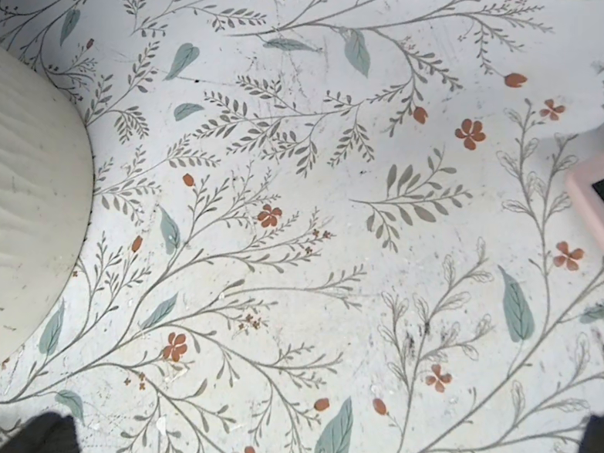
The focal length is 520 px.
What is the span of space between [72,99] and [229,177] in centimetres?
15.2

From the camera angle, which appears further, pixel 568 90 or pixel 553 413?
pixel 568 90

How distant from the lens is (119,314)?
0.34 meters

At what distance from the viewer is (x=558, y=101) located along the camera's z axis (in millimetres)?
276

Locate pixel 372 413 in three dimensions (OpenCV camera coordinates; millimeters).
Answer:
(37, 87, 280)

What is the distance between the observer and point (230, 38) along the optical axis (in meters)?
0.36

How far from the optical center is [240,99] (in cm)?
34.6

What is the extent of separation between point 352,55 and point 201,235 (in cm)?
14.4

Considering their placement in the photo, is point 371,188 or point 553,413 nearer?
point 553,413

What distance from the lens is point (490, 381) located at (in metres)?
0.26

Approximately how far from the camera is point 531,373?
25.8 cm

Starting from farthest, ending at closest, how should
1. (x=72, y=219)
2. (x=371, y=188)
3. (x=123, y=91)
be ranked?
(x=123, y=91), (x=72, y=219), (x=371, y=188)

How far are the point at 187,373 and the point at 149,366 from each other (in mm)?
26

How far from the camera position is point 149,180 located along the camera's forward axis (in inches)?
14.00

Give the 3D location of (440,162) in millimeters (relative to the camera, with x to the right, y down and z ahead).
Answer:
(79, -36, 292)

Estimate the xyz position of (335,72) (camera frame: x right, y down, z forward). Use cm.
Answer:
(2.2, -9.4, 32.6)

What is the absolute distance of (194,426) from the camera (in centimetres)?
31.1

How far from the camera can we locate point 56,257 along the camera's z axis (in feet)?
1.12

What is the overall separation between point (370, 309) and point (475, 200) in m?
0.08

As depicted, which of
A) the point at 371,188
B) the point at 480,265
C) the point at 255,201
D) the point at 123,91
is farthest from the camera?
the point at 123,91

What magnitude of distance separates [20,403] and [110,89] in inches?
7.92

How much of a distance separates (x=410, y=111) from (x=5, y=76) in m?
0.24

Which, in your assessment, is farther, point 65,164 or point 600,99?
point 65,164
